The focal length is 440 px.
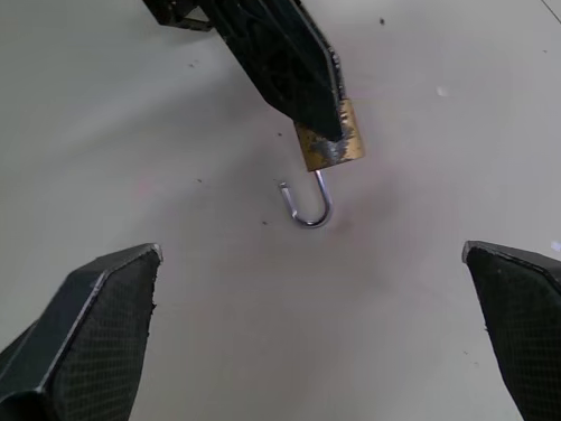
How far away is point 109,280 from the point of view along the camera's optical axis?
0.074 m

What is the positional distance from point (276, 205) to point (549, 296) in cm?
12.3

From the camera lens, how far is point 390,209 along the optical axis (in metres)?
0.188

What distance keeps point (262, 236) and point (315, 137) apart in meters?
0.045

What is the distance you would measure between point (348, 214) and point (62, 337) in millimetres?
139

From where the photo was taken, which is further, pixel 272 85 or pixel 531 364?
pixel 272 85

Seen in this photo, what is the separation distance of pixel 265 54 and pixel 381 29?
0.110 m

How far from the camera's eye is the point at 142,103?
19.4 centimetres

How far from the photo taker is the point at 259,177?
0.188m

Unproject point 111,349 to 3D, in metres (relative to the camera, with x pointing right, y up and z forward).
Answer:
(-0.028, -0.023, 0.072)

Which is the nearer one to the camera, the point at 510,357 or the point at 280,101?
the point at 510,357

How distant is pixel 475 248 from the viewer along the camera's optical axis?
10.0cm

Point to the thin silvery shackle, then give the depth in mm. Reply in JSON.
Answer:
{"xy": [327, 200], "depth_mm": 188}

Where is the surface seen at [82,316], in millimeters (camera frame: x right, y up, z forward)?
(-30, -16, 65)

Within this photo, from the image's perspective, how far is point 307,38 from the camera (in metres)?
0.133

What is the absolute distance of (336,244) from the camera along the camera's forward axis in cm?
18.0

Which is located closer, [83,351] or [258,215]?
[83,351]

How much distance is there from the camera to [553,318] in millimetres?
71

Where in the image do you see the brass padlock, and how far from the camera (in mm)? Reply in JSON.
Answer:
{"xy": [333, 140], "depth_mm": 149}
